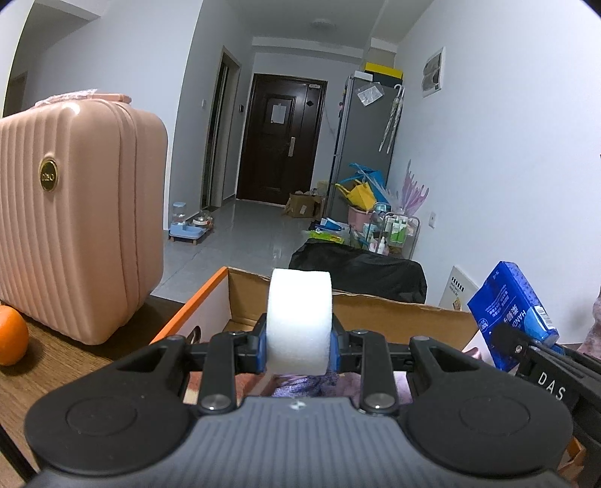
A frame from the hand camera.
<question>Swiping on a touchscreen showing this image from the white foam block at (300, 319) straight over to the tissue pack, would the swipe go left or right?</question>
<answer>Right</answer>
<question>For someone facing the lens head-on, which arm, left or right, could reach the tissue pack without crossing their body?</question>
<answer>Left</answer>
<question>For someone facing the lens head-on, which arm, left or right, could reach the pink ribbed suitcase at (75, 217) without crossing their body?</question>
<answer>Right</answer>
